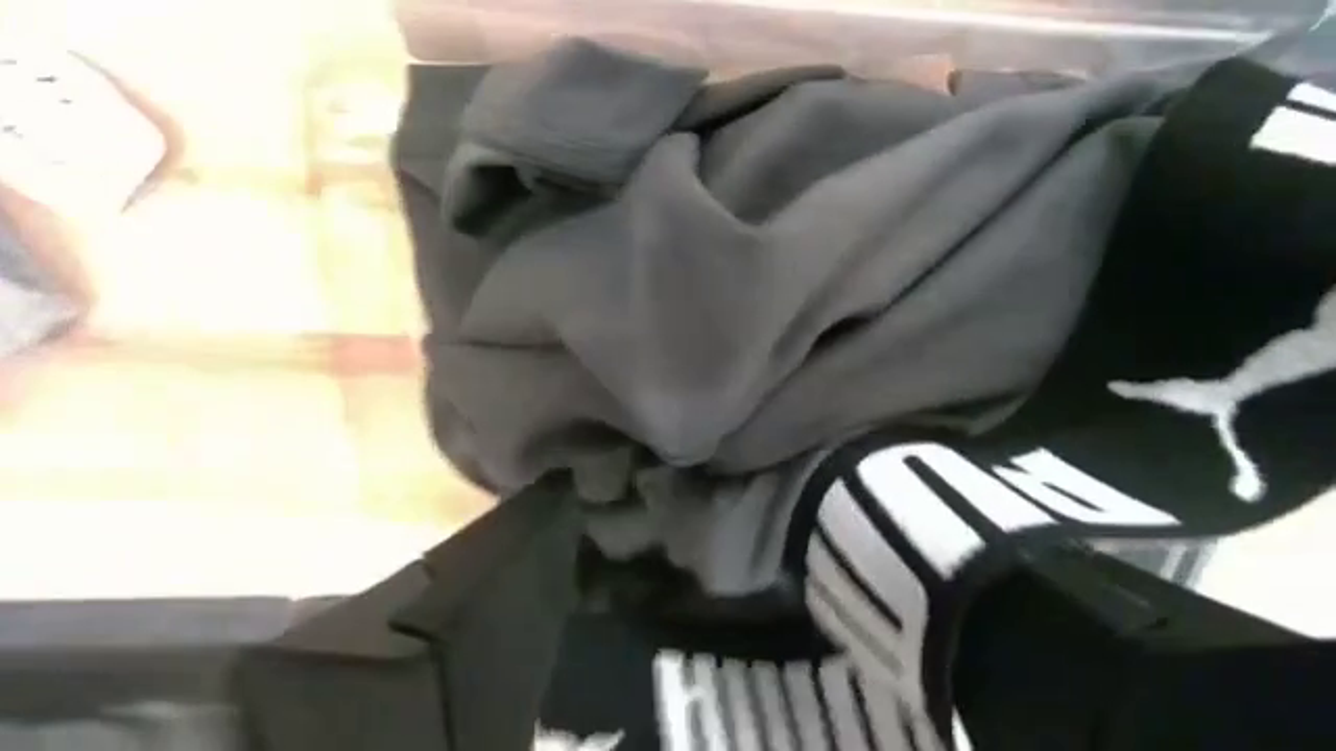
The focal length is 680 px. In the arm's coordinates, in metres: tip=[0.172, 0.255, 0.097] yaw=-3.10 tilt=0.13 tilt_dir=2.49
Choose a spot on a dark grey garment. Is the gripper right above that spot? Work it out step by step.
Dark grey garment: pixel (758, 270)
Going straight down, the gripper lands at: (715, 391)
Error right in the image ≈ 0.010 m
Error up in the image ≈ 0.024 m
Image right, in the arm's axes = (cos(yaw), sin(yaw)) = (cos(-3.10), sin(-3.10)) = (-0.999, -0.042)
Image up, in the arm's axes = (-sin(yaw), cos(yaw)) = (0.042, -0.999)
Move = error right * image right + error up * image up = 0.010 * (-0.999, -0.042) + 0.024 * (0.042, -0.999) = (-0.009, -0.024) m
Target = tip + move = (0.172, 0.255) + (-0.009, -0.024) = (0.163, 0.231) m
Distance to move = sqrt((-0.009)^2 + (-0.024)^2) = 0.026 m
Lined up (within 0.02 m)? 0.026 >= 0.02, so no
